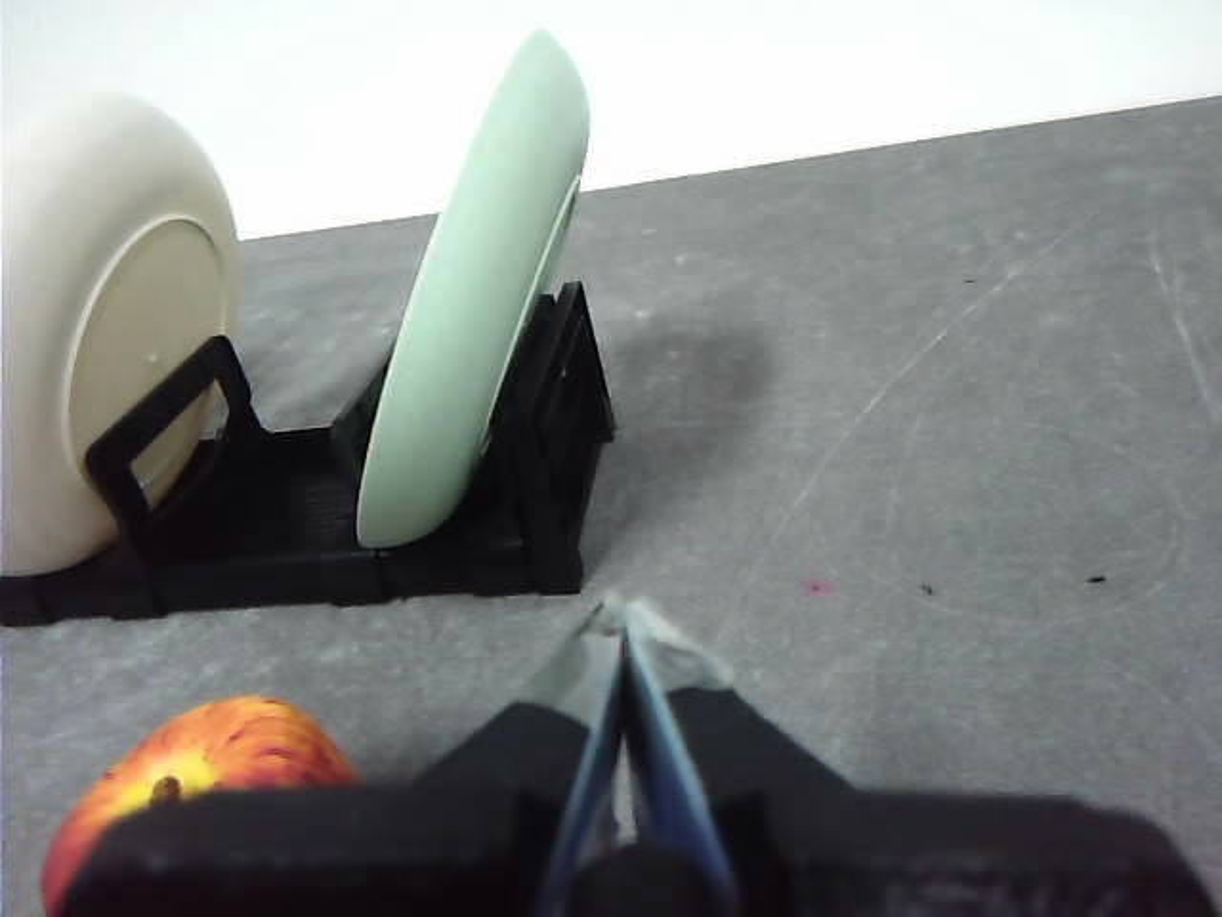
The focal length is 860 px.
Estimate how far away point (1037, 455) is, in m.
0.338
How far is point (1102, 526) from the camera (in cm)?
29.9
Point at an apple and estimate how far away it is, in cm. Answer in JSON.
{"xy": [235, 744], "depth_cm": 20.4}
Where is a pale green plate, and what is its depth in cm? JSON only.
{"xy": [499, 234], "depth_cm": 24.6}
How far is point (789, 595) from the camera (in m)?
0.301
